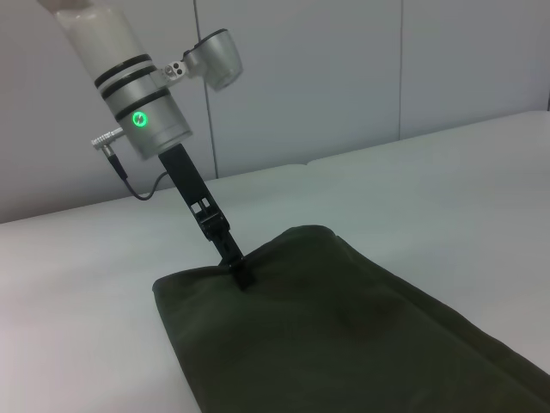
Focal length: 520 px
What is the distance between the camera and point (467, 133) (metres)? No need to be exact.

1.03 metres

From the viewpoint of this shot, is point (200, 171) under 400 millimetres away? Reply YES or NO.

NO

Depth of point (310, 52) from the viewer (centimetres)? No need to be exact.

91 centimetres

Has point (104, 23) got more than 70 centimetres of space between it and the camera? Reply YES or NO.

NO

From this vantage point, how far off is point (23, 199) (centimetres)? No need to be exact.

81 centimetres

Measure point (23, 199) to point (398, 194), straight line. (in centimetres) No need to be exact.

57 centimetres

